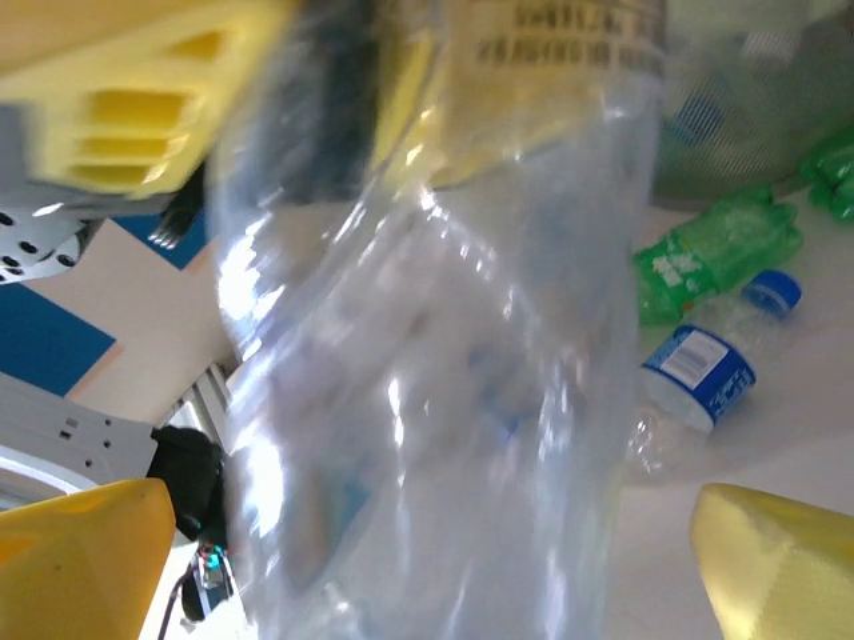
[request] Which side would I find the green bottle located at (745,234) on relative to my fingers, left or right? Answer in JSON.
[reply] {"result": "right"}
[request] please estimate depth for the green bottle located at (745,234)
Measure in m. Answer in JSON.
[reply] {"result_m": 0.358}
